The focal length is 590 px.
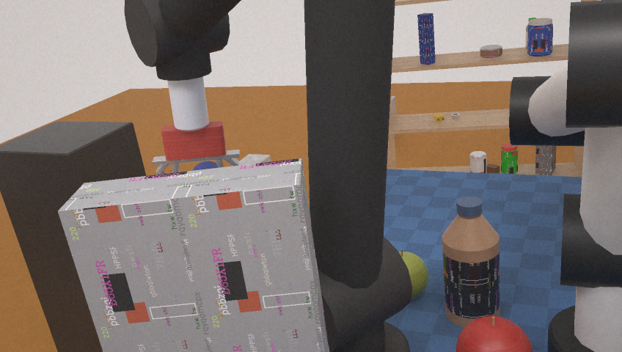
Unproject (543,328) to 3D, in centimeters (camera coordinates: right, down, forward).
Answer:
(28.2, 18.5, 71.9)

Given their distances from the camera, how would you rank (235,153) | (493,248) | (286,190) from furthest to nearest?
(235,153)
(493,248)
(286,190)

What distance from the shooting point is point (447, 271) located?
0.728 metres

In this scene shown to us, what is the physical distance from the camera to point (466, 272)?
705 mm

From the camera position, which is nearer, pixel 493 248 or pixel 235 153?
pixel 493 248

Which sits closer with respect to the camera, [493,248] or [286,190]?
[286,190]

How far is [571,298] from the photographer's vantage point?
2.506ft

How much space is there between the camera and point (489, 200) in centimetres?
104.9

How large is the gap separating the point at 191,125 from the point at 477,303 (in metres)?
0.446

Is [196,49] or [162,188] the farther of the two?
[196,49]

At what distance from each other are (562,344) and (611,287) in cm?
9.3

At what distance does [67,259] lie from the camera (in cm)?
174.8

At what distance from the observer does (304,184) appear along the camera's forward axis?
0.508 metres

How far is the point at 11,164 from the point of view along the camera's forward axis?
1.675 meters

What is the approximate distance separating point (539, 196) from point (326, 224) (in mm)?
610

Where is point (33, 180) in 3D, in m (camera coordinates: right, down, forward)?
(-0.780, 0.011, 1.664)

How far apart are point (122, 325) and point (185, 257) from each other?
0.092 meters

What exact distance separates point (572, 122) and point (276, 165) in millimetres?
236

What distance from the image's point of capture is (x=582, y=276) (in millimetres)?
581

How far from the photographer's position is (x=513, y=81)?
0.811 metres

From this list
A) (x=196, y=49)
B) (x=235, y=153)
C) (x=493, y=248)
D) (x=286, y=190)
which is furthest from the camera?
(x=235, y=153)

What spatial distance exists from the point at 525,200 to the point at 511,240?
146 mm

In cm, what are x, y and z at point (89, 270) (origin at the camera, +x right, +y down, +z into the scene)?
(-18.4, 7.9, 49.2)
